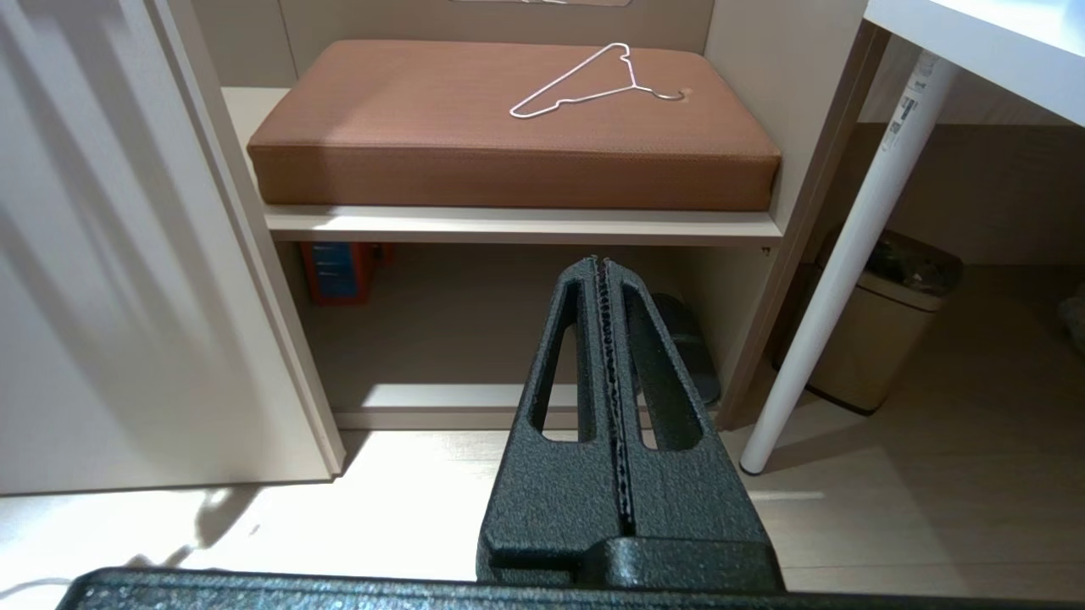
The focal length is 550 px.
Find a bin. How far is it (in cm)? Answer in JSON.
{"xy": [909, 278], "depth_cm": 84.3}
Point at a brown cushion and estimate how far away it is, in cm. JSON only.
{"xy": [393, 132], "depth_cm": 69.2}
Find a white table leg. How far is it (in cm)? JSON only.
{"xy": [932, 74], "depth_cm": 49.8}
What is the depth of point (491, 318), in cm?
109.1
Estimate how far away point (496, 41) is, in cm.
100.7
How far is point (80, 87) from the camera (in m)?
0.48
